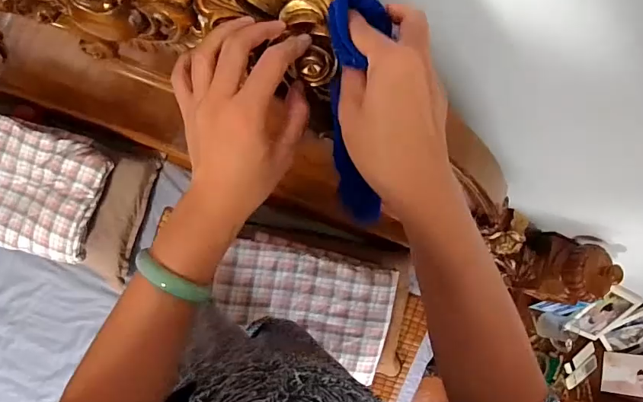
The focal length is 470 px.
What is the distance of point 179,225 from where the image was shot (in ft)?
1.071

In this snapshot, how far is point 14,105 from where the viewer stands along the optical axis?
1.216 metres

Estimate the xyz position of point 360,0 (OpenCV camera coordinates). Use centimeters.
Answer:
(3.0, -14.5, 31.6)

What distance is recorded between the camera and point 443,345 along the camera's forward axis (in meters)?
0.329

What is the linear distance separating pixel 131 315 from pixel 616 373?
62.62 inches

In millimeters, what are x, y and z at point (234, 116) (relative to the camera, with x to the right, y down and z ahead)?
(-57, -57, 304)

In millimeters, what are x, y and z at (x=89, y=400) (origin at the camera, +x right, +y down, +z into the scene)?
(-179, 153, 305)

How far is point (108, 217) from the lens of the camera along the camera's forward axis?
114.4 centimetres

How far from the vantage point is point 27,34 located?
1046 millimetres

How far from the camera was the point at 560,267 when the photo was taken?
95.4 cm

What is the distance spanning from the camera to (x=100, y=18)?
355mm

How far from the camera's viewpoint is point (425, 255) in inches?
11.69

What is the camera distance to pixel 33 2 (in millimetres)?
406
